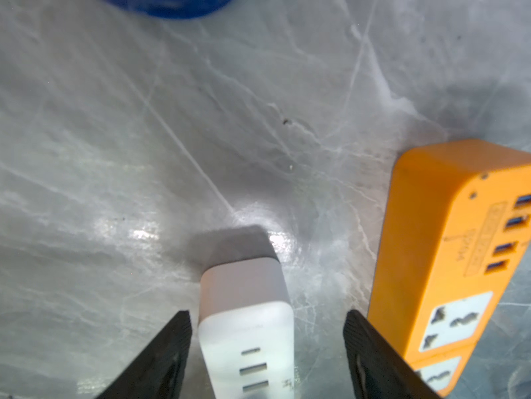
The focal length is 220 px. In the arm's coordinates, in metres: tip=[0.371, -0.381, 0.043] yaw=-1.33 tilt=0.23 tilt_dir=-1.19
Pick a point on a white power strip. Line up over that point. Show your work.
White power strip: at (248, 311)
Spot straight below the gripper: (269, 322)
Error right in the image ≈ -0.009 m
Error up in the image ≈ 0.010 m
Image right, in the arm's axes = (cos(yaw), sin(yaw)) = (cos(-1.33), sin(-1.33)) = (0.238, -0.971)
Image up, in the arm's axes = (-sin(yaw), cos(yaw)) = (0.971, 0.238)
Move = error right × image right + error up × image up = -0.009 × (0.238, -0.971) + 0.010 × (0.971, 0.238) = (0.008, 0.011) m
Target = tip + move = (0.371, -0.381) + (0.008, 0.011) = (0.379, -0.370) m
Distance to move = √(0.008² + 0.011²) = 0.014 m
Lined up before the move (within 0.02 m)? 0.014 < 0.02, so yes
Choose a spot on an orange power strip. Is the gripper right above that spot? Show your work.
Orange power strip: at (458, 242)
Spot straight below the gripper: (269, 322)
Error right in the image ≈ 0.074 m
Error up in the image ≈ 0.032 m
Image right, in the arm's axes = (cos(yaw), sin(yaw)) = (cos(-1.33), sin(-1.33)) = (0.238, -0.971)
Image up, in the arm's axes = (-sin(yaw), cos(yaw)) = (0.971, 0.238)
Move = error right × image right + error up × image up = 0.074 × (0.238, -0.971) + 0.032 × (0.971, 0.238) = (0.049, -0.064) m
Target = tip + move = (0.371, -0.381) + (0.049, -0.064) = (0.420, -0.445) m
Distance to move = √(0.049² + (-0.064)²) = 0.081 m
Lined up (within 0.02 m)? 0.081 ≥ 0.02, so no
